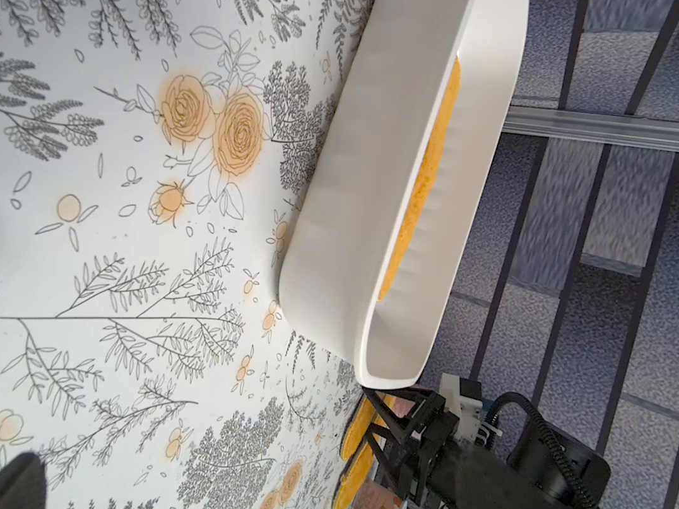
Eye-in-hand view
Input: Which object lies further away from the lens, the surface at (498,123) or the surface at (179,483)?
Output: the surface at (498,123)
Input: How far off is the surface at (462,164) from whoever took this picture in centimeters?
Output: 48.3 cm
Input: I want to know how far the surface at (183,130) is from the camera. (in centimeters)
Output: 17.5 cm
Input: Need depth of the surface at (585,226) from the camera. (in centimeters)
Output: 83.2 cm
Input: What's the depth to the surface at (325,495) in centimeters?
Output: 53.2 cm
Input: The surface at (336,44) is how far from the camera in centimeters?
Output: 27.5 cm
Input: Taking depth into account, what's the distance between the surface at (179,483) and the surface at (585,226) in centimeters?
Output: 79.0 cm
